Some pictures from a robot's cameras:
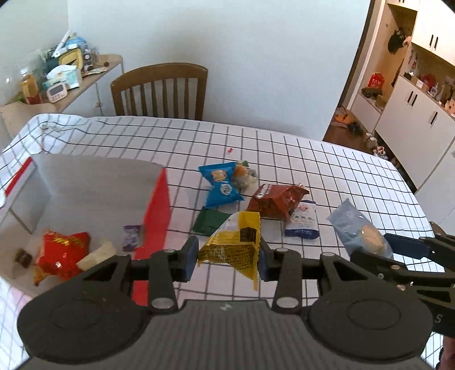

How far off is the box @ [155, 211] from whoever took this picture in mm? about 253 millimetres
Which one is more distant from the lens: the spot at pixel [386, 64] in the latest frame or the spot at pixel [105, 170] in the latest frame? the spot at pixel [386, 64] in the latest frame
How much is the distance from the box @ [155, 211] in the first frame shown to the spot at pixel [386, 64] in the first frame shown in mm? about 3312 millimetres
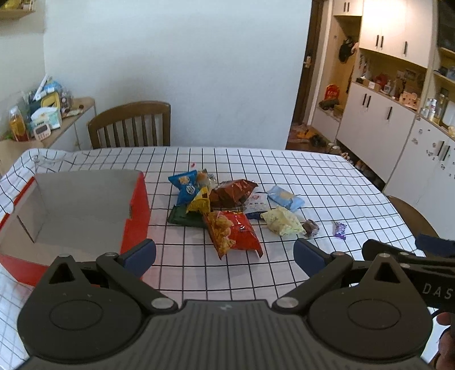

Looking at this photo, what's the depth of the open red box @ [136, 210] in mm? about 327 millimetres
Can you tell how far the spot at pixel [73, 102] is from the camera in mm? about 953 millimetres
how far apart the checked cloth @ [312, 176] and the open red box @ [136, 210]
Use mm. about 500 millimetres
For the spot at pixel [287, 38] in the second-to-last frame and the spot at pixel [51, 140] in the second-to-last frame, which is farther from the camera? the spot at pixel [287, 38] in the second-to-last frame
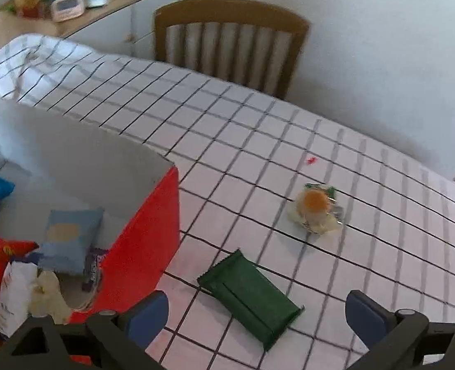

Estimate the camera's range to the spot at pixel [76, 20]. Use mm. about 613 millimetres
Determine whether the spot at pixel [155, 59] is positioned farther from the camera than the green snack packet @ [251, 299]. yes
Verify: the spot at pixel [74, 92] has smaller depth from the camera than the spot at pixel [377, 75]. yes
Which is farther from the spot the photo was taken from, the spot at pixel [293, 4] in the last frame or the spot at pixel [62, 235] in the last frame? the spot at pixel [293, 4] in the last frame
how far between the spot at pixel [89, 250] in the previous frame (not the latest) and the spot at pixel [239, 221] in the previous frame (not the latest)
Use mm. about 289 millimetres
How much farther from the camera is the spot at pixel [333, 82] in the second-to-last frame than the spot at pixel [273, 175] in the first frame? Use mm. 2124 millimetres
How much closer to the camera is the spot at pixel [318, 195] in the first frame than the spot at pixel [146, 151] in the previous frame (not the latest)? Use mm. 205 millimetres
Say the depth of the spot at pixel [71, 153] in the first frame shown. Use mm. about 422 millimetres
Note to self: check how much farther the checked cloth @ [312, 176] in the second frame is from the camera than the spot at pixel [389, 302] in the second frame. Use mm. about 558 millimetres
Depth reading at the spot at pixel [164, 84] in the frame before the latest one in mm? about 1078 millimetres
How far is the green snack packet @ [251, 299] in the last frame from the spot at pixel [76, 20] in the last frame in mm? about 736 millimetres
